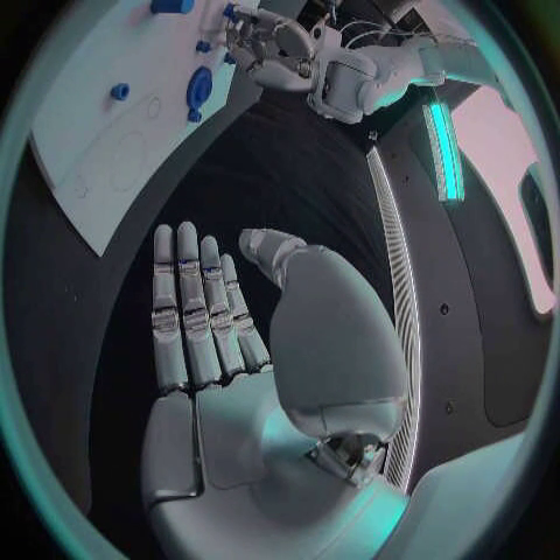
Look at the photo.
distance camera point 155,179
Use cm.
Around 21.0 centimeters.
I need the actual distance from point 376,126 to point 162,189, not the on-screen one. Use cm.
About 320.6 centimeters apart.
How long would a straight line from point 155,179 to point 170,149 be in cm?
My estimate is 5.1 centimeters.
